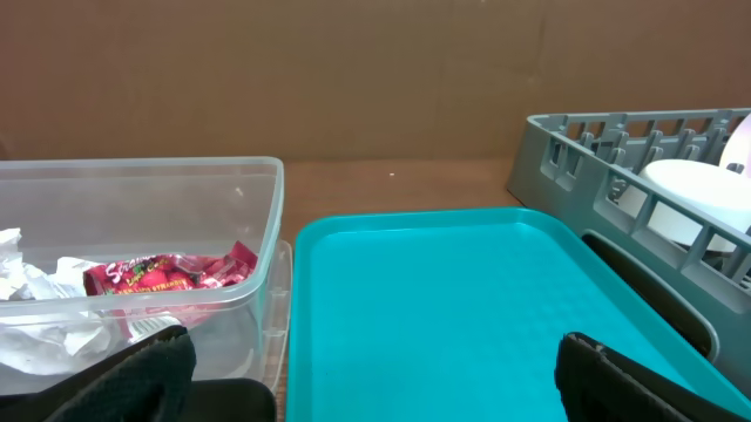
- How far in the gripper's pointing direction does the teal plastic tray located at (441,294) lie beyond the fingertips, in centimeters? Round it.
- Roughly 21 cm ahead of the tips.
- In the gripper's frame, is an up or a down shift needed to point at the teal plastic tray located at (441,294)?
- The gripper should go down.
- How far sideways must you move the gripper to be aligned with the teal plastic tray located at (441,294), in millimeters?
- 61 mm right, more or less.
